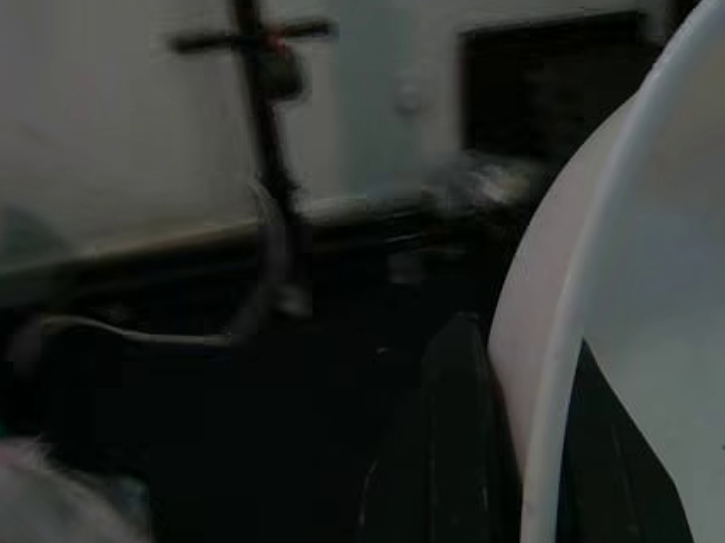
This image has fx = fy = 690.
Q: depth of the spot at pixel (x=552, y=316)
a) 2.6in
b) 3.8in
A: a)
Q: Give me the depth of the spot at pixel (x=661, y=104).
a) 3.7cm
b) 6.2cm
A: b)
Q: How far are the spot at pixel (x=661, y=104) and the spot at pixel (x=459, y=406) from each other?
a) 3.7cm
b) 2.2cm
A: a)
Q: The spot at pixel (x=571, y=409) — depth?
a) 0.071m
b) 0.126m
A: a)
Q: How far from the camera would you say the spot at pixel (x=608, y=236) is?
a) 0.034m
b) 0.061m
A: b)
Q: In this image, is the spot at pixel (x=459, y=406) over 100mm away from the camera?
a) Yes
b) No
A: b)
